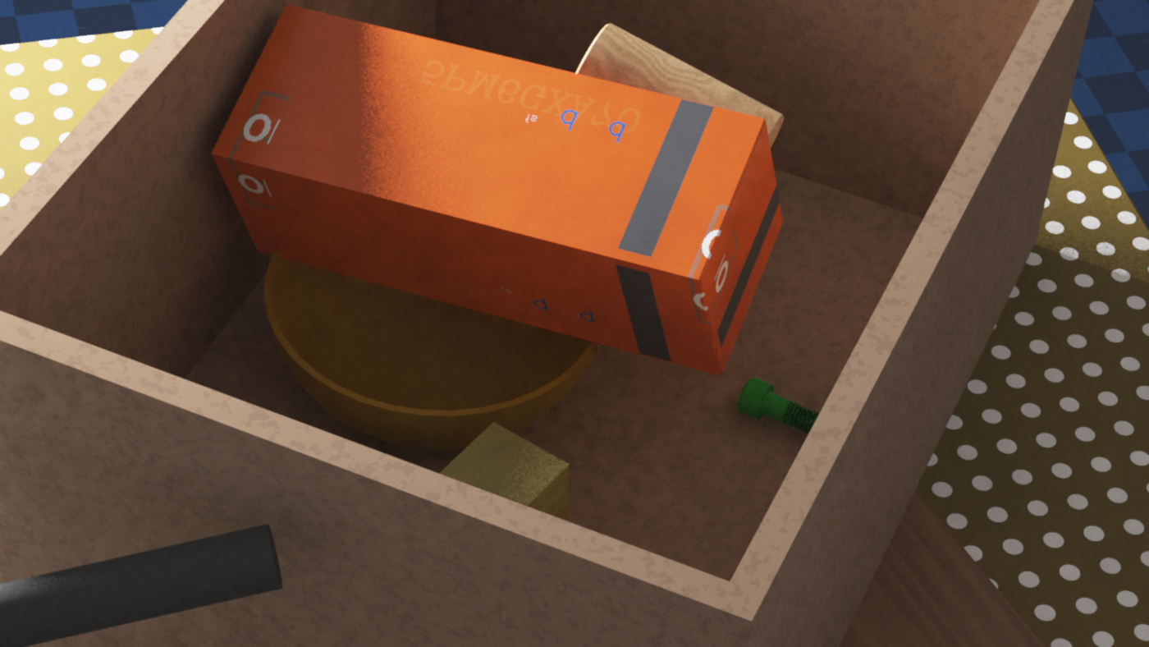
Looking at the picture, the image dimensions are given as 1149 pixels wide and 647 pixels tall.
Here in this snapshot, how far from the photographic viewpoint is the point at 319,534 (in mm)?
959

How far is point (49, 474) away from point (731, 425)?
1.013 feet

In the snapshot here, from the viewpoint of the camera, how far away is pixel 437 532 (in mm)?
933

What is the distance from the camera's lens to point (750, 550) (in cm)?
91.8

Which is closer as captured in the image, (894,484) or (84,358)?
(84,358)

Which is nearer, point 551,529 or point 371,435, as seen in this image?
point 551,529

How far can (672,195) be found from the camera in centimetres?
106.9

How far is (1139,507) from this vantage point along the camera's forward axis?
3.862 ft

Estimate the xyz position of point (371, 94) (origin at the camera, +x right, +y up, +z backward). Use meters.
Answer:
(-0.077, 0.087, -1.112)

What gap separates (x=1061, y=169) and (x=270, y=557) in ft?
1.70

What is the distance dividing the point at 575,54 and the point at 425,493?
0.42m

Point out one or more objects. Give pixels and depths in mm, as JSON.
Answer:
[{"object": "bolt", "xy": [774, 406], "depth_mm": 1183}]

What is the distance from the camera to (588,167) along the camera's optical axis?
1.08m

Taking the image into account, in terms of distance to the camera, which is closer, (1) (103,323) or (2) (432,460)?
(1) (103,323)

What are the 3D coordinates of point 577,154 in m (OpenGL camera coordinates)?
(0.001, 0.063, -1.084)

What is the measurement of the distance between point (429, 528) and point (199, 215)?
25.8 cm

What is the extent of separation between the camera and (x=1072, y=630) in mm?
1128

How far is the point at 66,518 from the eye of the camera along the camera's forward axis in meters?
1.01
